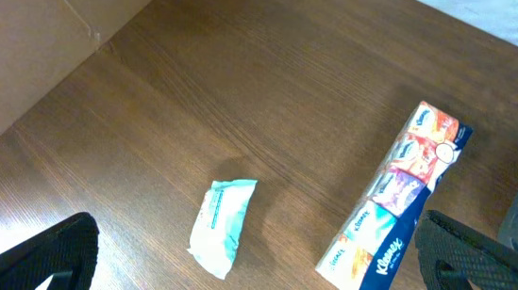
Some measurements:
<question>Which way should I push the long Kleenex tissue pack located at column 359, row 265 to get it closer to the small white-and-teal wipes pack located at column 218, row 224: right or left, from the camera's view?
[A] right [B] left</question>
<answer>[B]</answer>
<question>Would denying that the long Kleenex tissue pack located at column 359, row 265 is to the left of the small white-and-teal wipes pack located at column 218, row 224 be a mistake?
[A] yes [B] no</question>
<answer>[B]</answer>
